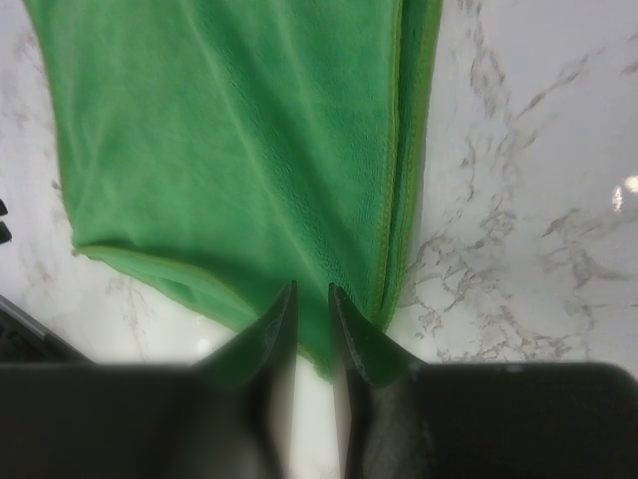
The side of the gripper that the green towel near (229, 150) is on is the left.
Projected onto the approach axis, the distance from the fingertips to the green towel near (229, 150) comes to 9.3 centimetres.
